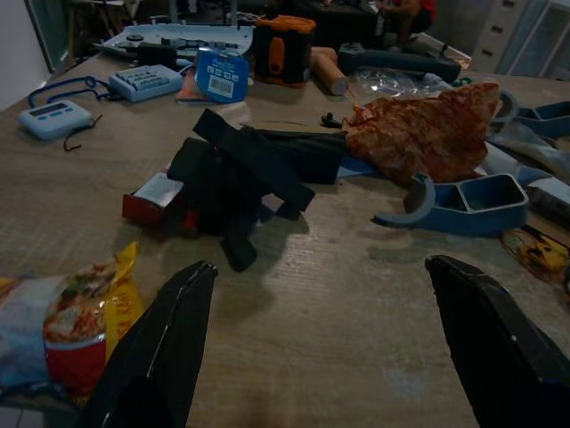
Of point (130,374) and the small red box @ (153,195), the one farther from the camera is the small red box @ (153,195).
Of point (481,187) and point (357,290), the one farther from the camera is point (481,187).
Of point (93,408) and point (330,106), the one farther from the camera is point (330,106).
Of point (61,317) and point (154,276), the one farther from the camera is point (154,276).
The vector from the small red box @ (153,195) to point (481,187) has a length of 276 mm.
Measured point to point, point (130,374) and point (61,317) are 138 mm apart.
